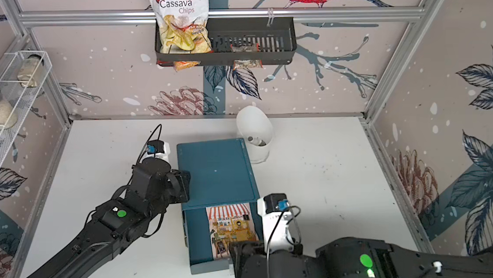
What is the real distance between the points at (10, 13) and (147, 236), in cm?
76.2
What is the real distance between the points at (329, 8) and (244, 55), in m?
0.31
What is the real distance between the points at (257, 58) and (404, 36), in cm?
50.0
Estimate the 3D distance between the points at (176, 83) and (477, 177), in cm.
92.4
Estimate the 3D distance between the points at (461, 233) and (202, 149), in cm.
71.4
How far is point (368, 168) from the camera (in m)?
1.08
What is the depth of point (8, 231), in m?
0.91
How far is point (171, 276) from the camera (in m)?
0.85
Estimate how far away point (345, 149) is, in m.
1.14
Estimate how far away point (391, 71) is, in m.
1.10
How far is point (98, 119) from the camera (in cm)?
126.5
